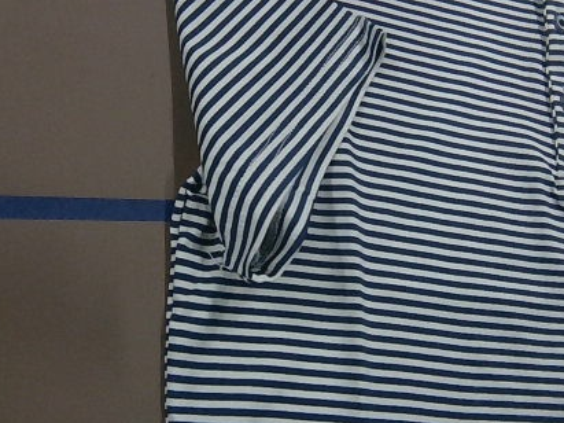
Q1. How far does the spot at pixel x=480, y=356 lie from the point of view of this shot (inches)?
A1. 12.3 inches.

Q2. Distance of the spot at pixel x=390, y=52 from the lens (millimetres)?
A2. 346 millimetres.

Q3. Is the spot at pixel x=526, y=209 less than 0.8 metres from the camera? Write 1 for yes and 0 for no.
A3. 1

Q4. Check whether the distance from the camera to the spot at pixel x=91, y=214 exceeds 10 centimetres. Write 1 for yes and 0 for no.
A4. 1

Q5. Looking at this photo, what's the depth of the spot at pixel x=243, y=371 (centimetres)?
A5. 27.6 centimetres.

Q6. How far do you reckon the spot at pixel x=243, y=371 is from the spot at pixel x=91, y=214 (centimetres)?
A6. 9.5 centimetres.

